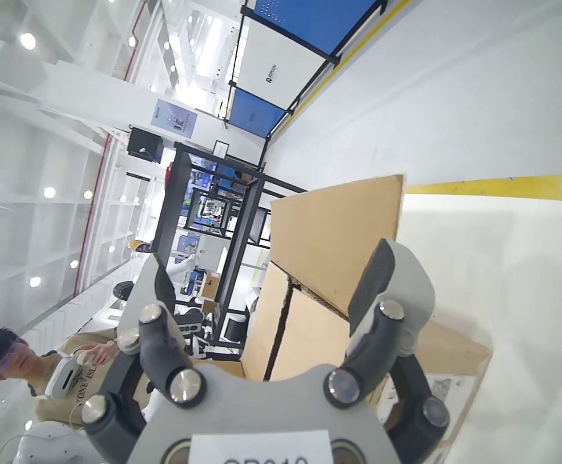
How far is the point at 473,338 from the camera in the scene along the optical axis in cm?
21.5

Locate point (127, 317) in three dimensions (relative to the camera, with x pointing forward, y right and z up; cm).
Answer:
(8.1, -5.7, -3.2)

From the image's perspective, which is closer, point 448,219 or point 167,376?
point 167,376

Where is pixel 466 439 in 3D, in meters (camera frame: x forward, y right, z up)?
(0.195, 0.197, -0.208)

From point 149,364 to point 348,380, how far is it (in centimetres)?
5.8

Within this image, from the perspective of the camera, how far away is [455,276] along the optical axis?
24.8 cm

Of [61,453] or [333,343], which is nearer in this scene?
[333,343]

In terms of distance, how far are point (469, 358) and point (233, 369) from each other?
0.381m

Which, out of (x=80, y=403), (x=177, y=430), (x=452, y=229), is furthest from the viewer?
(x=80, y=403)

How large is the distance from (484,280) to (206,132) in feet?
11.868

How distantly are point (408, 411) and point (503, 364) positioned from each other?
22.6cm

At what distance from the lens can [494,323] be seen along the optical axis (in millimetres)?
202

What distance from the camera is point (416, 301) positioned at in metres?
0.076

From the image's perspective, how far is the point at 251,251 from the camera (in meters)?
2.828

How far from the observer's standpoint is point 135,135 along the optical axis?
11.191 feet

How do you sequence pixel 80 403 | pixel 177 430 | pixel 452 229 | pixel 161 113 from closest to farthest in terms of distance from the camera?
pixel 177 430 < pixel 452 229 < pixel 80 403 < pixel 161 113

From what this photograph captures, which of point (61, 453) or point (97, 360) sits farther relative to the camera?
point (97, 360)

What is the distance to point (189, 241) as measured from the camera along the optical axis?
4.109 m

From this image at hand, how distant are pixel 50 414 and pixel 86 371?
0.604 feet

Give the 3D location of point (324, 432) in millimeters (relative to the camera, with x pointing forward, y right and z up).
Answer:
(49, 12, -46)

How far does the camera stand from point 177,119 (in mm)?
3235

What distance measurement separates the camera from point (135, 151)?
3.490 meters

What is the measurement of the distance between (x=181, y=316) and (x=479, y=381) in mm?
509
